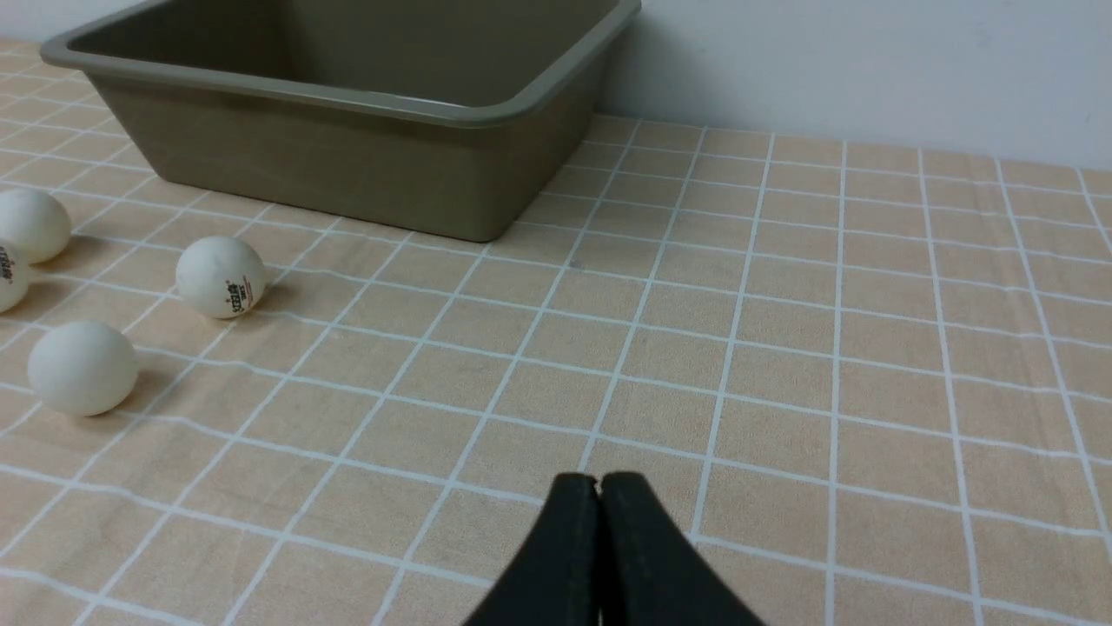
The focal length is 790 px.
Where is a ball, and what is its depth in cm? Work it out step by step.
Position in the image: (83, 367)
Opposite edges: (83, 320), (83, 416)
Span in the image = 416 − 320 = 96 px
True span ≈ 4.0 cm
Distance from the camera = focal length × true span ÷ span in the image = 790 × 4.0 ÷ 96 = 32.9 cm
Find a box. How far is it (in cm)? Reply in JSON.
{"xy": [347, 164], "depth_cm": 42.9}
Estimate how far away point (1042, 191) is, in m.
0.489
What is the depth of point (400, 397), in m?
0.348
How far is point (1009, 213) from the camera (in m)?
0.468
